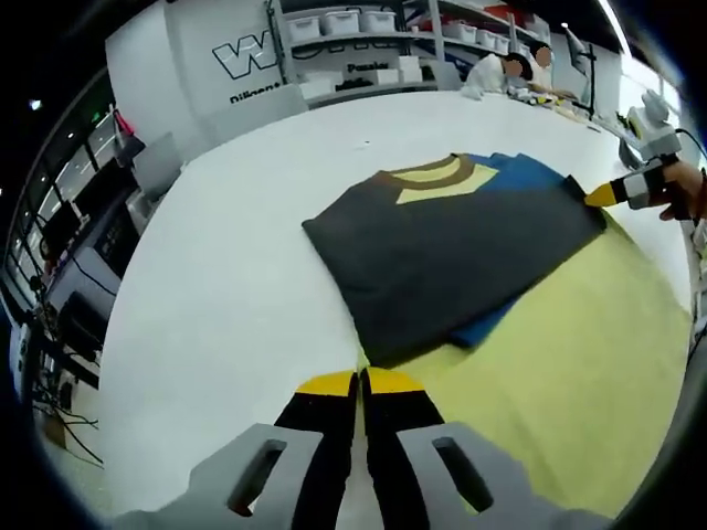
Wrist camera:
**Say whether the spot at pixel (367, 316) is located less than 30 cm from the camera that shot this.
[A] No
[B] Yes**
B

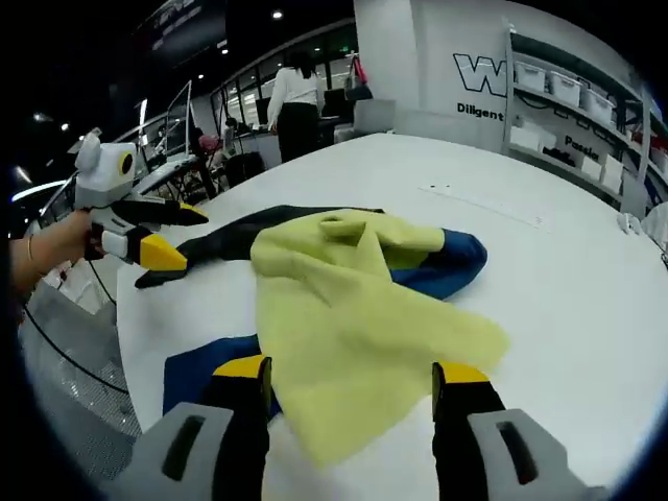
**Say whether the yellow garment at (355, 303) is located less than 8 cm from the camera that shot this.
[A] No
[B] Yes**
A

